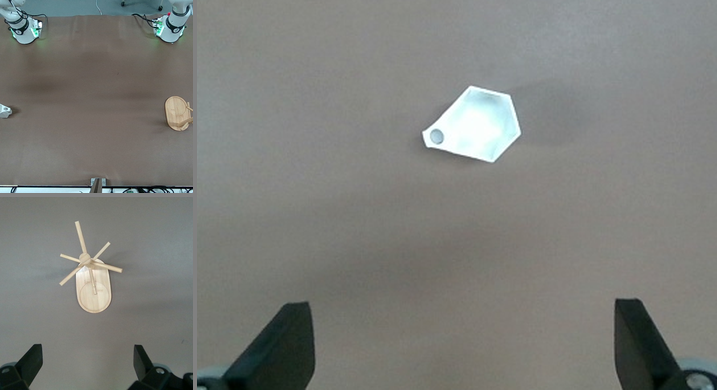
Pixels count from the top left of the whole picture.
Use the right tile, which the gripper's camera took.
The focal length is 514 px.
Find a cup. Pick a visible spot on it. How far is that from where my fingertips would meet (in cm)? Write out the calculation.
Where the fingertips would meet: at (464, 309), depth ≈ 16.4 cm
Cup: at (475, 125), depth ≈ 63.0 cm
Forward = object depth − fingertip depth = 63.0 − 16.4 = 46.6 cm
Right of the fingertips ≈ -1.7 cm
Down from the fingertips ≈ -5.7 cm
Distance = √(forward² + right² + down²) = √(46.6² + (-1.7)² + (-5.7)²) = 47.0 cm
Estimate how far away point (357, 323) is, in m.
0.68
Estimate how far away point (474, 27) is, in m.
0.65
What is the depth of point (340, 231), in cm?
67.3
